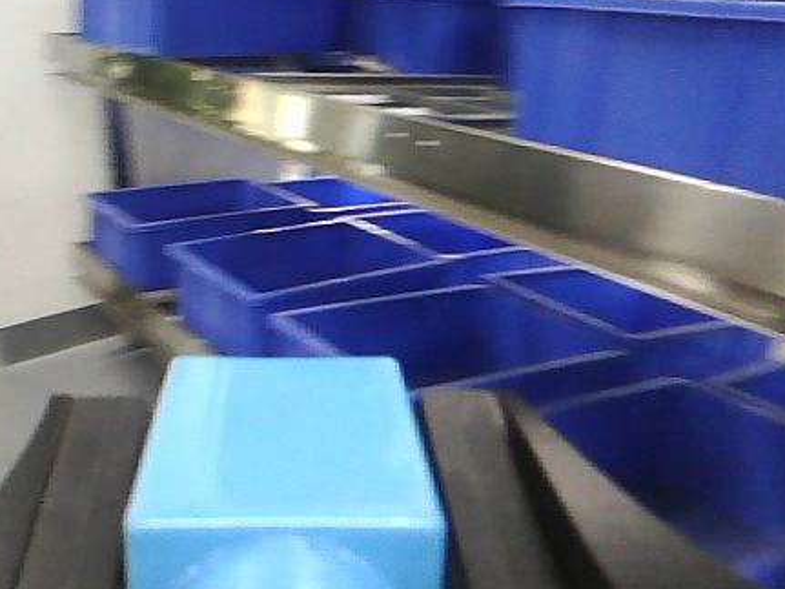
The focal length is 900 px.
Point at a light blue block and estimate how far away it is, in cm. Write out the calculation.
Position in the image: (286, 529)
Edges: (126, 518), (443, 518)
Span in pixels = 443 − 126 = 317 px
Actual span ≈ 3.0 cm
Depth = focal length × actual span / span in pixels = 900 × 3.0 / 317 = 8.5 cm
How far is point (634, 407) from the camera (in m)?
1.402
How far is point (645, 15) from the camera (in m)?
0.840
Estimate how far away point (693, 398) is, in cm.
141.5
